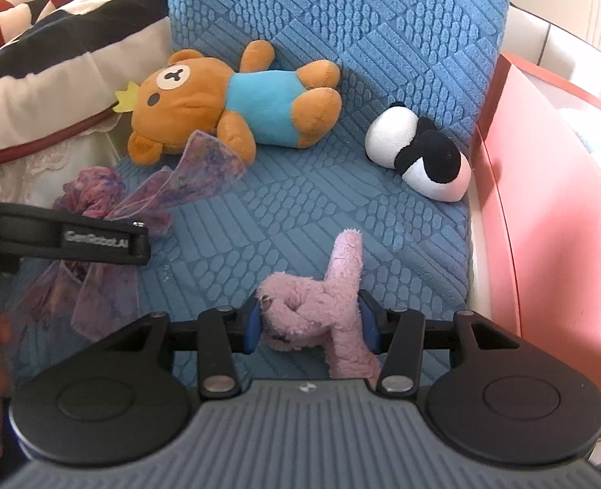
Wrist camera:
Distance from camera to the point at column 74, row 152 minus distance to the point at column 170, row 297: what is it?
58 mm.
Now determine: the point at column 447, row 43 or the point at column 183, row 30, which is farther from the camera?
The point at column 183, row 30.
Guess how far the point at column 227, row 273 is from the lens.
194 mm.
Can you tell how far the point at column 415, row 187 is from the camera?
233 mm.
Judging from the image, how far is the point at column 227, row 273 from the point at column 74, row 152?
223 mm.
